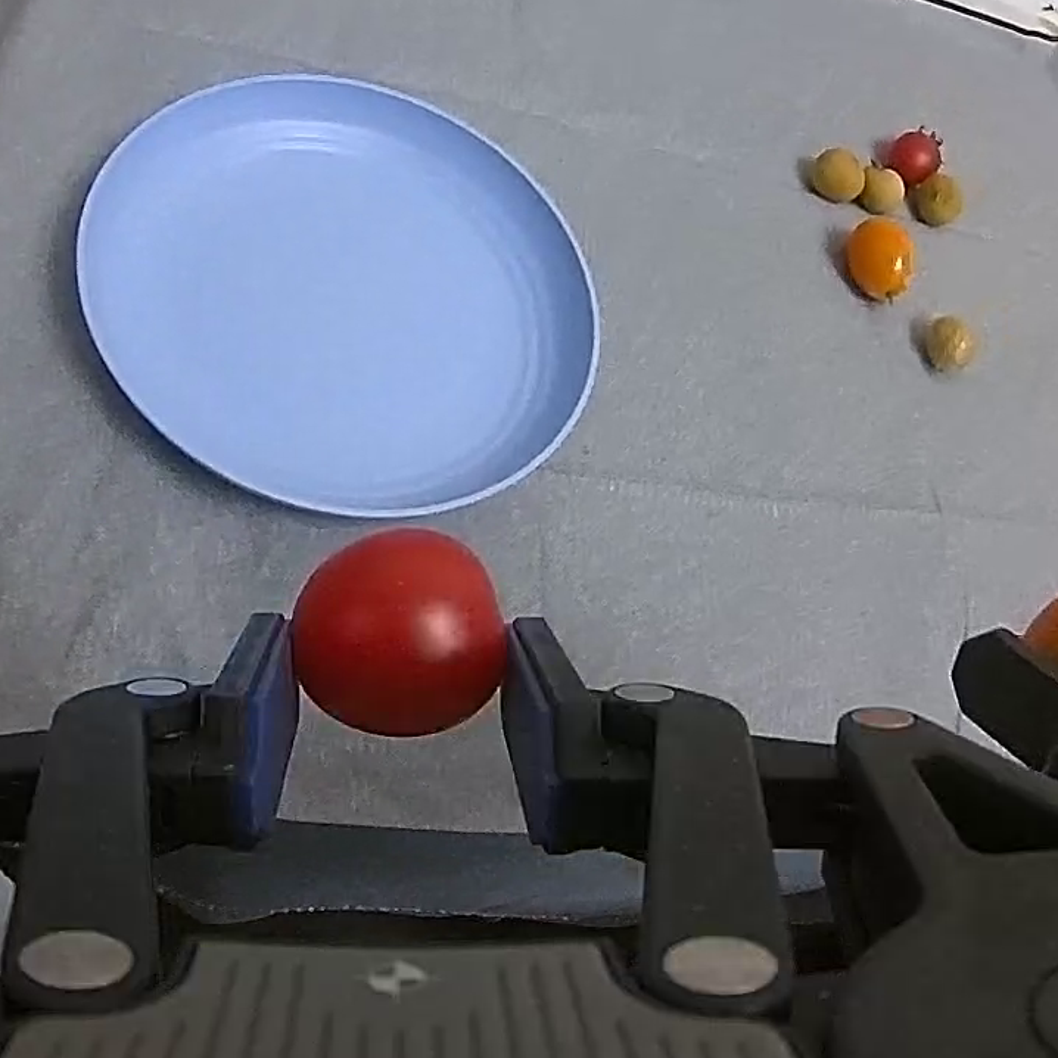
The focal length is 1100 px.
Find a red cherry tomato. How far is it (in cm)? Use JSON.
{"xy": [400, 644], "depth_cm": 13.4}
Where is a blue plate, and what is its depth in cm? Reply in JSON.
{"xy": [326, 286], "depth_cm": 40.8}
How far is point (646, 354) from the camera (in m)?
0.444
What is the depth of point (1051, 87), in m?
0.646
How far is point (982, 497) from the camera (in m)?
0.454
